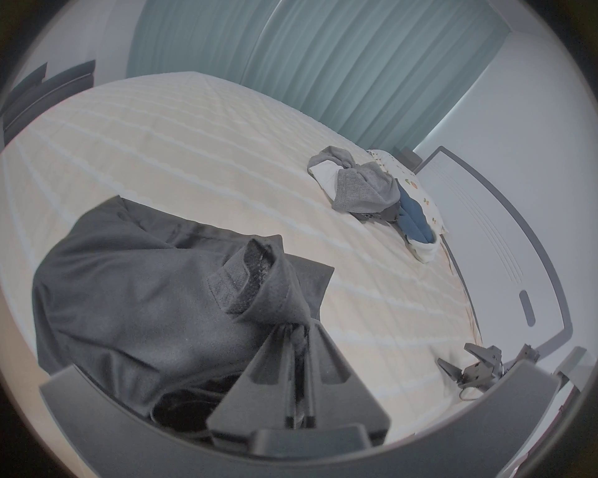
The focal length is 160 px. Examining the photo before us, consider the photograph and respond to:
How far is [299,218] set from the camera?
27.4cm

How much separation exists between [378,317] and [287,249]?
0.614 ft

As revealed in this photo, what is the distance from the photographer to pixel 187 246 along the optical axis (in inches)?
5.91

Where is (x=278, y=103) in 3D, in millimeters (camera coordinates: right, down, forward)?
(-126, -850, 821)

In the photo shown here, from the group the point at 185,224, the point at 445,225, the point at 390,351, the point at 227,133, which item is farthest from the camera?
the point at 445,225

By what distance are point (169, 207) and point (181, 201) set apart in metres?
0.018

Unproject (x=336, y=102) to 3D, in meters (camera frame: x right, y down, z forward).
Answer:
(0.322, -1.170, 1.100)

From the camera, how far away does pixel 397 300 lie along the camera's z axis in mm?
278

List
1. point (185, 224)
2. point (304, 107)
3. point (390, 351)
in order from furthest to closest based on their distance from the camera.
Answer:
point (304, 107) > point (390, 351) > point (185, 224)

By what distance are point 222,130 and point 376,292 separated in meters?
0.492

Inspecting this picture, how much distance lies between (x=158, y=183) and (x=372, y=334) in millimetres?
384

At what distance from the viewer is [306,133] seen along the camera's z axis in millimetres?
606

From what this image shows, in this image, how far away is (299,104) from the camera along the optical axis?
1.147m

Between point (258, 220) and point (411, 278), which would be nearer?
point (258, 220)

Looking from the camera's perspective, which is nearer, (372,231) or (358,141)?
(372,231)

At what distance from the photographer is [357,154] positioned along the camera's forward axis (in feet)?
2.767

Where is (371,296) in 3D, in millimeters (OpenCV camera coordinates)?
(125, 97, 253)

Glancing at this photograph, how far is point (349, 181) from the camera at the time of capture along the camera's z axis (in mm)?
318

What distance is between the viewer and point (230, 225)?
20.2 centimetres

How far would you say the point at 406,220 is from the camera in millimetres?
423

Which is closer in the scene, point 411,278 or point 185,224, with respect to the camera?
point 185,224

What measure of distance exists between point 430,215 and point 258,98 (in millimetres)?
1144

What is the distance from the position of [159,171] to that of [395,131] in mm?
1796
